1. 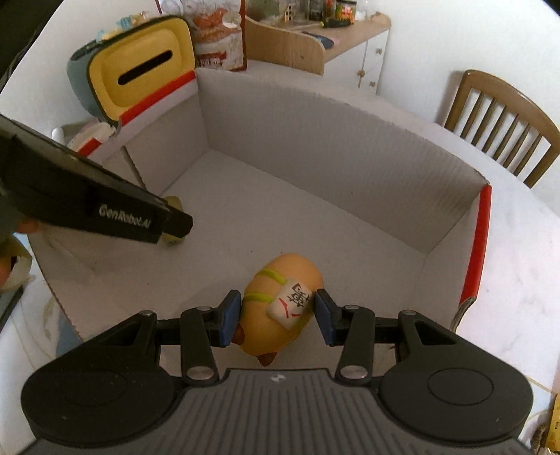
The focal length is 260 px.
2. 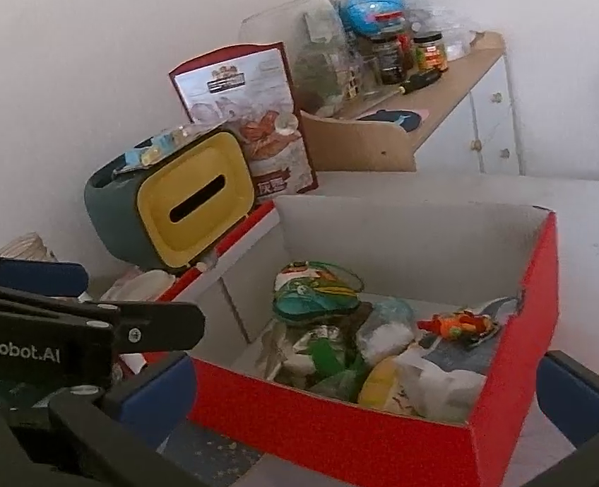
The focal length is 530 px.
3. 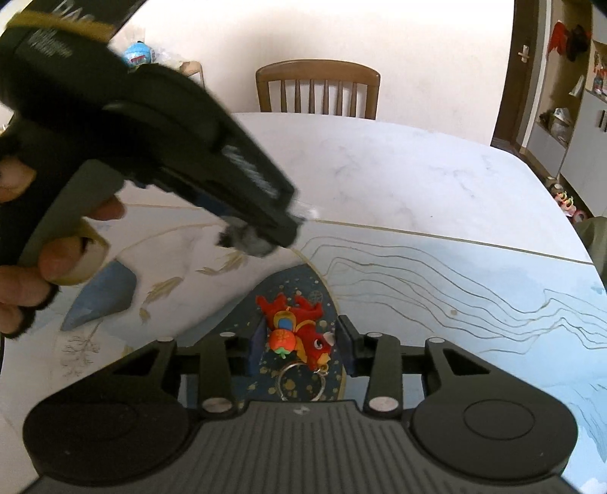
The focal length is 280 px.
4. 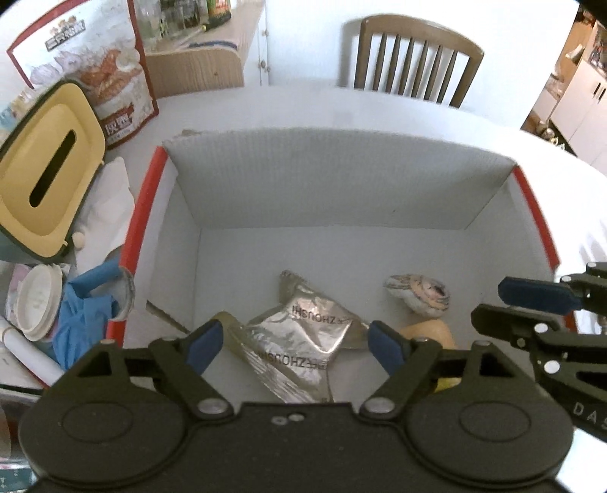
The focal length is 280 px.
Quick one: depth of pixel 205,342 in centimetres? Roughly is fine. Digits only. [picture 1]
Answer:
7
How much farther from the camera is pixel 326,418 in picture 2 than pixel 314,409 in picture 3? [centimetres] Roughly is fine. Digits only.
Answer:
24
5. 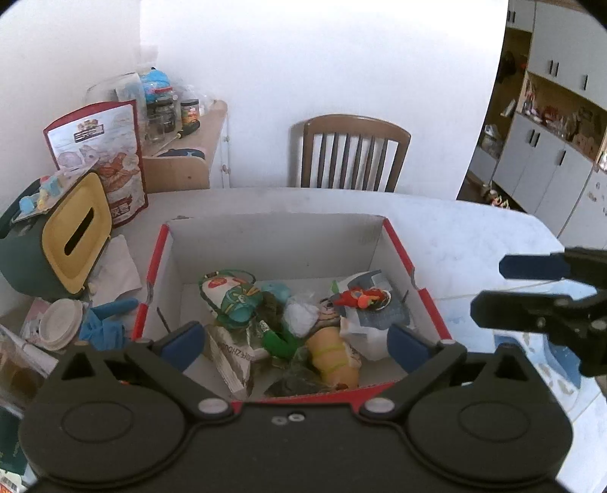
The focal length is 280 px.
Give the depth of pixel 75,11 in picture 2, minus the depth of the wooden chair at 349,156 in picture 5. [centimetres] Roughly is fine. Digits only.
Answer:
-44
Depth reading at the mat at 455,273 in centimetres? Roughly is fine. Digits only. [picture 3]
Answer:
22
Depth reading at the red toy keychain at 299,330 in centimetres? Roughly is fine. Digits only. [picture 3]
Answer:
13
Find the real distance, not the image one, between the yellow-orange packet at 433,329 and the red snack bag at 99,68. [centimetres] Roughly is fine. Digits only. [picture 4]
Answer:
42
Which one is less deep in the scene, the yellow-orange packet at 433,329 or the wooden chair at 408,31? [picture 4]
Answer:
yellow-orange packet
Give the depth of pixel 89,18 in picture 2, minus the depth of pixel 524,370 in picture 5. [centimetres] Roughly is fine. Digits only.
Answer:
63
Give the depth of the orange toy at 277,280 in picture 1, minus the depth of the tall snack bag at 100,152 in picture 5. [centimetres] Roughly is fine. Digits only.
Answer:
-23
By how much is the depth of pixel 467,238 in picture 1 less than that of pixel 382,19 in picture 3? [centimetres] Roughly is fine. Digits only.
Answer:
61
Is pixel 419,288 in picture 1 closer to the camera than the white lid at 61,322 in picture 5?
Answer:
yes
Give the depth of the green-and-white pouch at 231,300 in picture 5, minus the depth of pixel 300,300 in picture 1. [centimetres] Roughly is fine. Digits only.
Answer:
14
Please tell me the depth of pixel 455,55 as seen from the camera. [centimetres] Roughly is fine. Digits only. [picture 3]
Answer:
77
